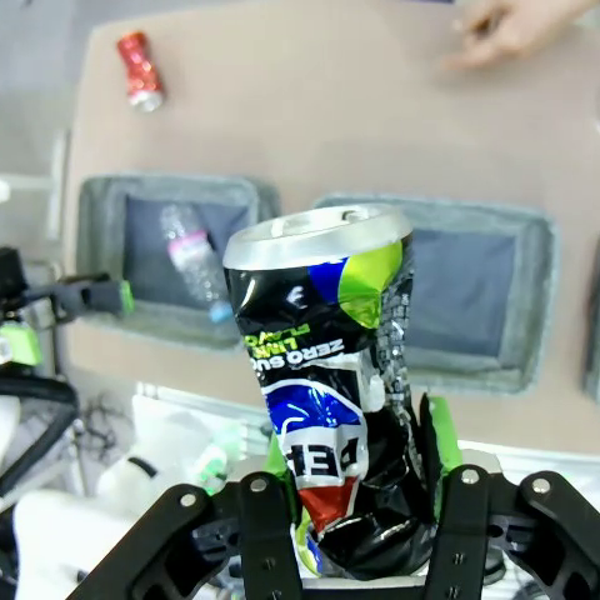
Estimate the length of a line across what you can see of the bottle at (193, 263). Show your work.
Physical size ≈ 5.7 cm
Endpoints: (178, 271), (215, 253)
Apparent size = √((215 - 178)² + (271 - 253)²) = 41 px
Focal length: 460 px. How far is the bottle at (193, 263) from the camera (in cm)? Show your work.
Distance from the camera = focal length × physical size / apparent size = 460 × 5.7 / 41 = 64.0 cm
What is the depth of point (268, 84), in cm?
57.3
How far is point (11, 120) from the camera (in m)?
1.672
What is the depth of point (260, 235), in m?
0.101
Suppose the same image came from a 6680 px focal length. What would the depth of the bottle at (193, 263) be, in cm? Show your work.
Distance from the camera = focal length × physical size / apparent size = 6680 × 5.7 / 41 = 928.7 cm
